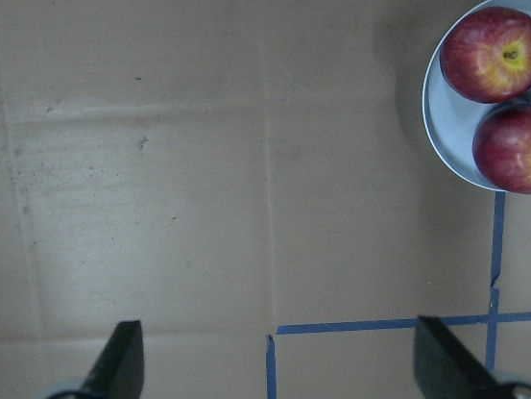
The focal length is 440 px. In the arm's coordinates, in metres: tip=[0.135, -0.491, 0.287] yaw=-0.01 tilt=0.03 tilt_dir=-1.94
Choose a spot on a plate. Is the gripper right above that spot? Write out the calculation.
Plate: at (450, 115)
Going straight down, the gripper lands at: (259, 191)
Offset right in the image ≈ 0.186 m
Offset up in the image ≈ 0.073 m
Image right, in the arm's axes = (cos(yaw), sin(yaw)) = (cos(-0.01), sin(-0.01)) = (1.000, -0.010)
Image up, in the arm's axes = (-sin(yaw), cos(yaw)) = (0.010, 1.000)
Move = offset right × image right + offset up × image up = 0.186 × (1.000, -0.010) + 0.073 × (0.010, 1.000) = (0.187, 0.071) m
Target = tip + move = (0.135, -0.491) + (0.187, 0.071) = (0.322, -0.420) m
Distance to move = √(0.187² + 0.071²) = 0.200 m
Lined up (within 0.02 m)? 0.200 ≥ 0.02, so no
